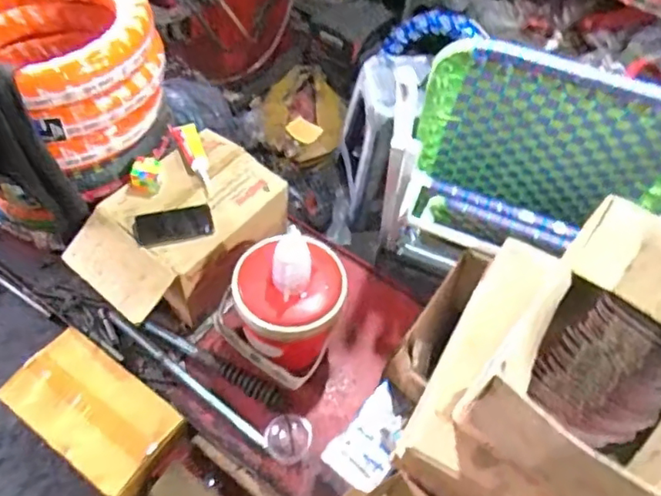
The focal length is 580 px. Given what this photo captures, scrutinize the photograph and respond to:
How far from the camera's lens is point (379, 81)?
59.57 inches

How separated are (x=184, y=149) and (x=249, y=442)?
2.305 feet

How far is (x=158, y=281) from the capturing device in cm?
123.1

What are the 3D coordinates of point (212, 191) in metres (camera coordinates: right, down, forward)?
(-0.279, -0.134, 1.366)

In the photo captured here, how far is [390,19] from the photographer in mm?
2103

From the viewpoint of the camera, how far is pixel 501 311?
99.7 centimetres

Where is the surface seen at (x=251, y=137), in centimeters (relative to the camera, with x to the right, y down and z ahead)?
(-27.3, -38.2, 199.9)

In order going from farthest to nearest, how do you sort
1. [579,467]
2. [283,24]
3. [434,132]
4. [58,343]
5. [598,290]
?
[283,24]
[58,343]
[434,132]
[598,290]
[579,467]

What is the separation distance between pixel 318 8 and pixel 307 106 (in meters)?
0.385

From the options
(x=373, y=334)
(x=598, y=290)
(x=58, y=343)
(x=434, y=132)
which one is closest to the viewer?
(x=598, y=290)

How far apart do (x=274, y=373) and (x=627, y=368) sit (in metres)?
0.704

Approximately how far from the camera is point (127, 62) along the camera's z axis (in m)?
1.161

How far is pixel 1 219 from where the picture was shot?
1.381 m

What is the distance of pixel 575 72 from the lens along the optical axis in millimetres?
916

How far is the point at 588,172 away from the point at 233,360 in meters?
0.862

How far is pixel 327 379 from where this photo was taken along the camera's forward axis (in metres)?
1.362

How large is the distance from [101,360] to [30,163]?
1.516ft

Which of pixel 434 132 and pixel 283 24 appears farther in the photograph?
pixel 283 24

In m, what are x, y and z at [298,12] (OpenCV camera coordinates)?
(-0.126, -0.925, 2.270)

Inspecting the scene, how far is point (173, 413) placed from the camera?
1272 millimetres

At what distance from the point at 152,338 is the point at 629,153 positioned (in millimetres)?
1090

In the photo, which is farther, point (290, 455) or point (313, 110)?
point (313, 110)

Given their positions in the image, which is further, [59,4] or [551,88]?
[59,4]
